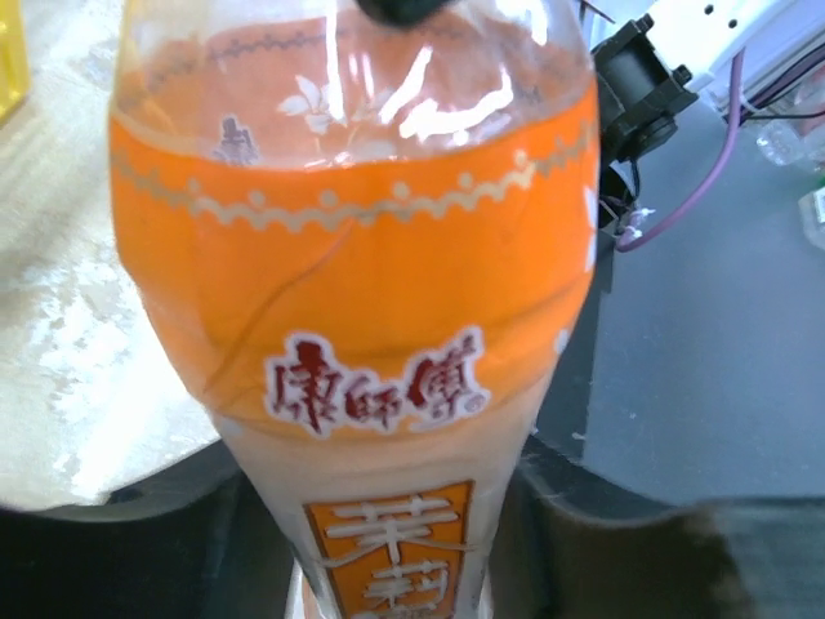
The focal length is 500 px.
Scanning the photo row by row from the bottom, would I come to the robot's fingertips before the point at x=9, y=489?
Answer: No.
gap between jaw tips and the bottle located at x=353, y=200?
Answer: About 0.107 m.
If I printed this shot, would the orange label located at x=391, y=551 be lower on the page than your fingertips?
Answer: Yes.
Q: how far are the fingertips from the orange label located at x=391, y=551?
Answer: 0.070 m, roughly.
